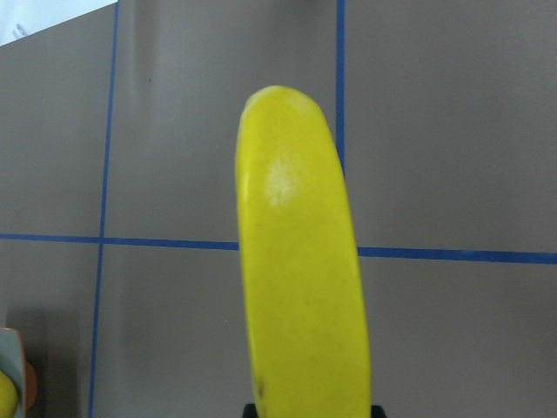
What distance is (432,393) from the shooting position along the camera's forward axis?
388 mm

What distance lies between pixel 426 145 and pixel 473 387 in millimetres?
235

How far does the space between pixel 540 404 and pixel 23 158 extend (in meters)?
0.874

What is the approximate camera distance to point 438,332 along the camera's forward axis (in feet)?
1.282

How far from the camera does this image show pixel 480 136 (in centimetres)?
38.9

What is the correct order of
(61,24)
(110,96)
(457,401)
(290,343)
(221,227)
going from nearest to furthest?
1. (290,343)
2. (457,401)
3. (221,227)
4. (110,96)
5. (61,24)

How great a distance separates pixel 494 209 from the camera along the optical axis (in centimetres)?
37.7

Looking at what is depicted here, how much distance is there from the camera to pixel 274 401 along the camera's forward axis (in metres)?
0.117

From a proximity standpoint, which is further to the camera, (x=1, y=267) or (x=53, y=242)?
(x=1, y=267)

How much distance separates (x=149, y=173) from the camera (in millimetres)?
599

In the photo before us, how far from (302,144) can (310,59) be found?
1.291 feet

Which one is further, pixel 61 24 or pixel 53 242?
pixel 61 24

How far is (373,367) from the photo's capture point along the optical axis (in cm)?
41.6

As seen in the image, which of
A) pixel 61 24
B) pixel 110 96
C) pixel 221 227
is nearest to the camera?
pixel 221 227

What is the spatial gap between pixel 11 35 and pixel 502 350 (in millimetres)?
1248

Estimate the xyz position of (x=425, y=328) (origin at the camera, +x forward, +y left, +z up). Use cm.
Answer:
(39.7, -14.4, -12.0)

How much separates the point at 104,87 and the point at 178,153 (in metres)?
0.215

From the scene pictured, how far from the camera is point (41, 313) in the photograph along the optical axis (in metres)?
0.695

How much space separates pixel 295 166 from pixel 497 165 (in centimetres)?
32.7

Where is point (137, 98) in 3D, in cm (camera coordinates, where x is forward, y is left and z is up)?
(62.7, 22.0, 17.0)

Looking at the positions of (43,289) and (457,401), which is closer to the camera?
(457,401)

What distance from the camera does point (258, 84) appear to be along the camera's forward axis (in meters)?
0.520

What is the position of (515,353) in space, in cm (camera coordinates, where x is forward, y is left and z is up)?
(35.8, -21.2, -13.0)
